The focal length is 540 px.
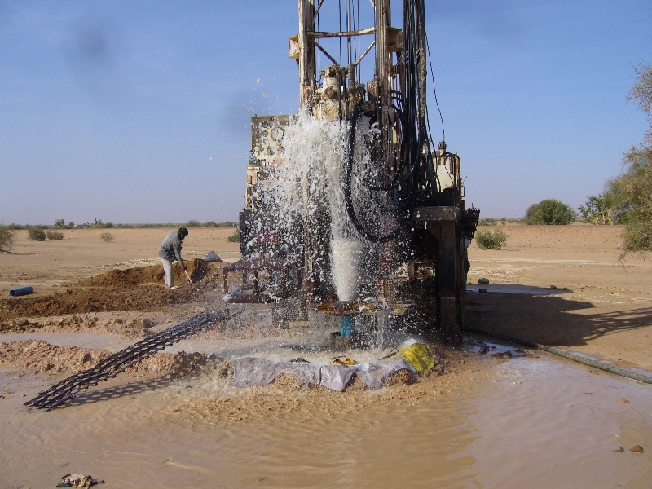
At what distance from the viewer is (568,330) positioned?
29.1 feet

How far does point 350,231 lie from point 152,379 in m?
2.78

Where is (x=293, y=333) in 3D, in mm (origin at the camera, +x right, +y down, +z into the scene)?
(-475, 1317, 8008)

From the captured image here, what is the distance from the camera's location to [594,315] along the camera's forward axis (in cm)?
1016

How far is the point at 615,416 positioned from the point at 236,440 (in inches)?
139

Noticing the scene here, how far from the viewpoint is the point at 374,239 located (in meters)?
6.29

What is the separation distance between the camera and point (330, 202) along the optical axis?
20.9 ft

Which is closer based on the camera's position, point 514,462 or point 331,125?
point 514,462

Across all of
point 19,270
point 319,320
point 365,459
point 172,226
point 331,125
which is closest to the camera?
point 365,459

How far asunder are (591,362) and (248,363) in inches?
167

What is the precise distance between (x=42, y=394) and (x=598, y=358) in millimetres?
6671

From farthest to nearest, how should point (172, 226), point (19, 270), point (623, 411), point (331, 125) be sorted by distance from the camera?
point (172, 226) > point (19, 270) > point (331, 125) > point (623, 411)

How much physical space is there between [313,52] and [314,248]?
10.7ft

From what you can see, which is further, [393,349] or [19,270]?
[19,270]

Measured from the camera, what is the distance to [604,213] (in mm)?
39438

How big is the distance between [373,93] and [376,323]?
9.88 ft

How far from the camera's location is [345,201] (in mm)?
5984

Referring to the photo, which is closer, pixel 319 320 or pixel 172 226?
pixel 319 320

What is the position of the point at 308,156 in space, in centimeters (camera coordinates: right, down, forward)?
(-20, -102, 625)

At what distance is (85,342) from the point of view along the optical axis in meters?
7.78

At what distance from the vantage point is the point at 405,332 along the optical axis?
25.1 feet

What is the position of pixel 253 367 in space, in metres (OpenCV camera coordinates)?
(-0.77, 1.31, 5.76)

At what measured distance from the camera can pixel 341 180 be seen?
620 centimetres
